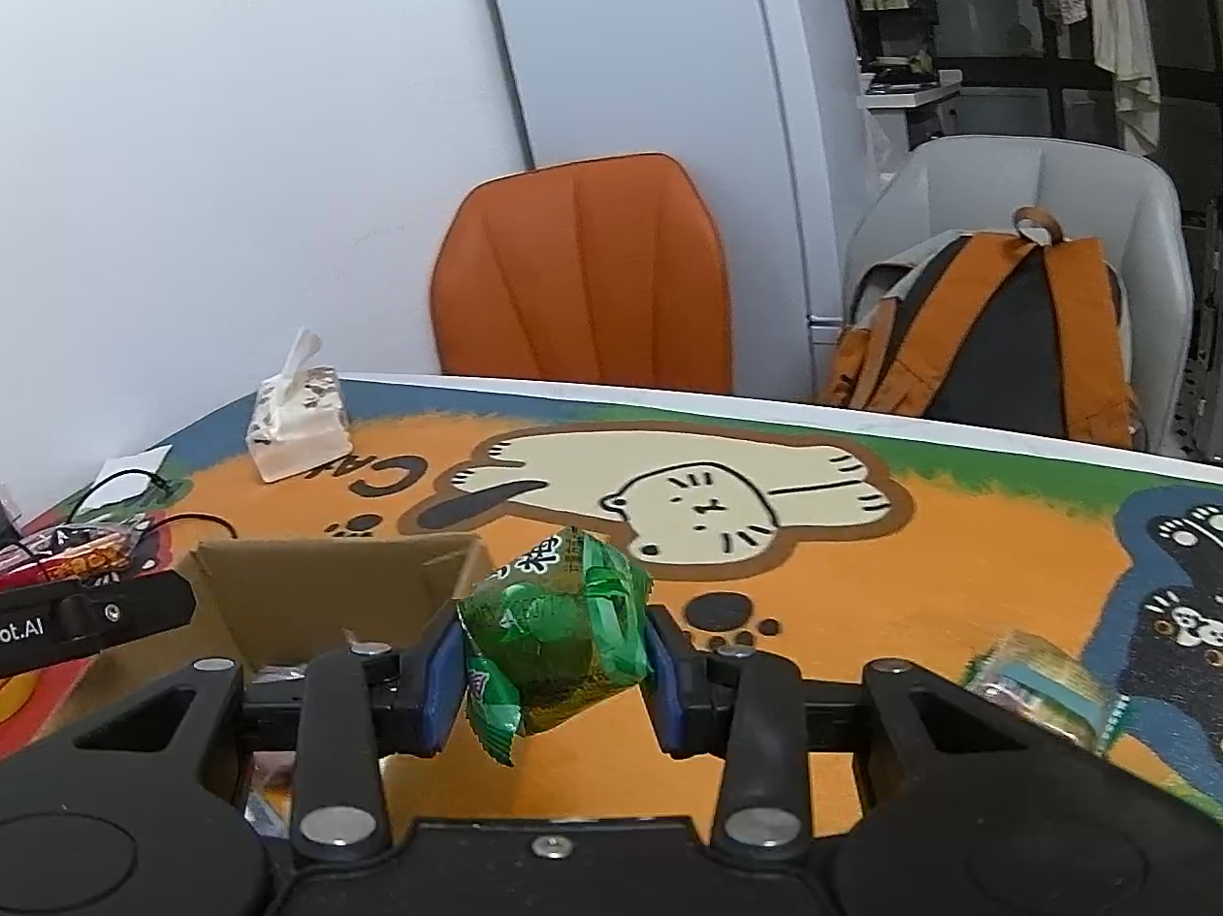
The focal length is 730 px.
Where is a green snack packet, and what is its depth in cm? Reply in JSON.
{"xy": [557, 645], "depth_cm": 12.1}
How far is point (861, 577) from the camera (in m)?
0.36
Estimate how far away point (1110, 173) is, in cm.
60.8
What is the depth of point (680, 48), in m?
1.00
